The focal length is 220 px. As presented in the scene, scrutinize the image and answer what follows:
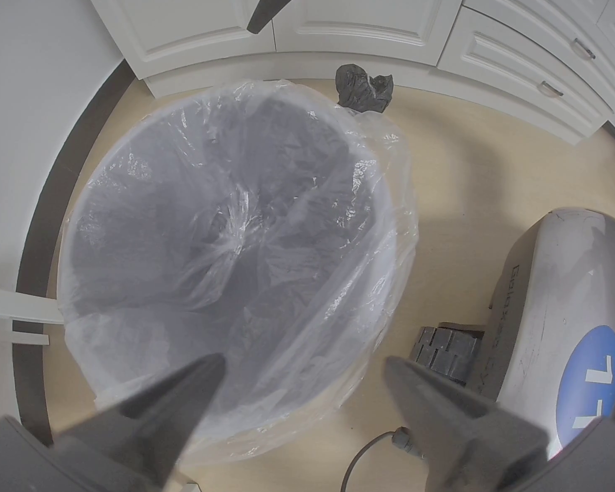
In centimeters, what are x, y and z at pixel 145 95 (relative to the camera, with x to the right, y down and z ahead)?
(-53.6, -50.7, 52.0)

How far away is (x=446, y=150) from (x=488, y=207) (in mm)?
160

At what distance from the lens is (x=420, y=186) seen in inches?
15.39

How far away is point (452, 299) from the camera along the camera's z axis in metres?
0.33

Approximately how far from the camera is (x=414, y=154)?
0.42 m

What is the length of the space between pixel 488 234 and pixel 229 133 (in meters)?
0.48

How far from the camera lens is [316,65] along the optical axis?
0.46 metres

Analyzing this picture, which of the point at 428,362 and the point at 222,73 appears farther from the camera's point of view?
the point at 222,73

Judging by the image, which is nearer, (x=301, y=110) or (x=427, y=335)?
(x=301, y=110)

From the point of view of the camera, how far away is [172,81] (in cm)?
45.7

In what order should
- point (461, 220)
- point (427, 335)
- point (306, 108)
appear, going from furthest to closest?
point (461, 220)
point (427, 335)
point (306, 108)

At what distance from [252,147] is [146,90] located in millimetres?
758

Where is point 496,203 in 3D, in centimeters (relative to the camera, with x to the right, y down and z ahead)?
(42.4, -9.6, 38.4)

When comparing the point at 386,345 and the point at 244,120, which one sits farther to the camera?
the point at 386,345

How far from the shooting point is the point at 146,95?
519mm

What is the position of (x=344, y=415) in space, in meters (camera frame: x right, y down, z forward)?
(0.057, 0.257, 0.272)

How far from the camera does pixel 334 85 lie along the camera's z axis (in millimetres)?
486

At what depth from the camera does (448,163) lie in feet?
1.35

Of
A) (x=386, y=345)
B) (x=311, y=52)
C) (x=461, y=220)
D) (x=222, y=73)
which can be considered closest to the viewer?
(x=386, y=345)

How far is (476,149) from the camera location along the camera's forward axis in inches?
17.01

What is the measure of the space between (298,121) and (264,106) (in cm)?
3.4

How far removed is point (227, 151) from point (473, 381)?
299 millimetres

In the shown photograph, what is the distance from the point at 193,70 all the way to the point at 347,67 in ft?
1.50
